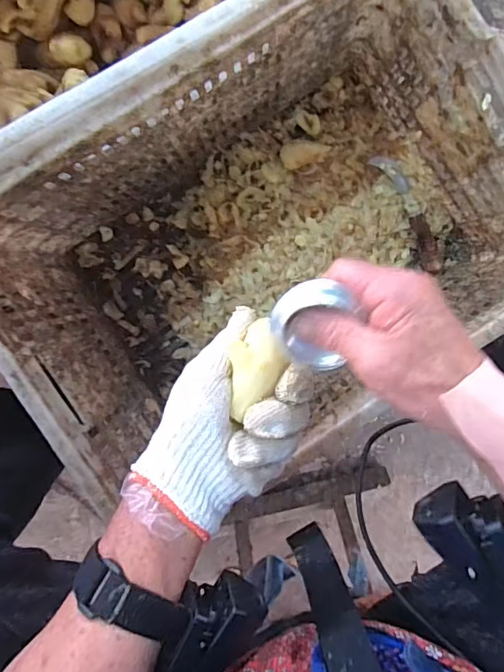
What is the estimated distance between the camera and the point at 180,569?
1.006ft

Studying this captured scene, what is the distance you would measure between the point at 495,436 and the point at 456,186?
1.421 feet

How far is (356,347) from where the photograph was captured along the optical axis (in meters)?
0.259

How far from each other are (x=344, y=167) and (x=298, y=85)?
0.123m

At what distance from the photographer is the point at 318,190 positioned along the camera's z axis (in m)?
0.630

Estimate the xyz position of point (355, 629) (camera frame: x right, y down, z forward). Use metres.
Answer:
(0.068, 0.187, 0.325)

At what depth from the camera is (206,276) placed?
0.657 m

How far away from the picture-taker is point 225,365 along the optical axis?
1.040 ft

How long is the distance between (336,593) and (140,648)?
14.0 centimetres

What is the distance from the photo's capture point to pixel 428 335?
24.0 centimetres

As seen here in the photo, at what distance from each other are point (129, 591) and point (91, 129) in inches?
13.45

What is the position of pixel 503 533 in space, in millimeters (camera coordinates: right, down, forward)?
(131, 100, 250)

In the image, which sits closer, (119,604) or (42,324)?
(119,604)

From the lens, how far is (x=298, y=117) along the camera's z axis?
0.625m

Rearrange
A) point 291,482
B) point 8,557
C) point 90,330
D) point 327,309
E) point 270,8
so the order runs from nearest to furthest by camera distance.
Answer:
point 327,309, point 8,557, point 270,8, point 90,330, point 291,482

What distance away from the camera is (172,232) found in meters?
0.662

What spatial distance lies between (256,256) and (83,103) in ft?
0.946

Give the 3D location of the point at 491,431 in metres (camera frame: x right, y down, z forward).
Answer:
(0.120, 0.046, 0.236)

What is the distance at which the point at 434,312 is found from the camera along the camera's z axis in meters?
0.244

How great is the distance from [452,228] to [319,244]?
20.2 centimetres

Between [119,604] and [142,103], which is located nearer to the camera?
[119,604]

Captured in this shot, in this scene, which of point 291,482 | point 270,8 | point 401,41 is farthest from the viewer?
point 291,482

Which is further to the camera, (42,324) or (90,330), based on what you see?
(90,330)
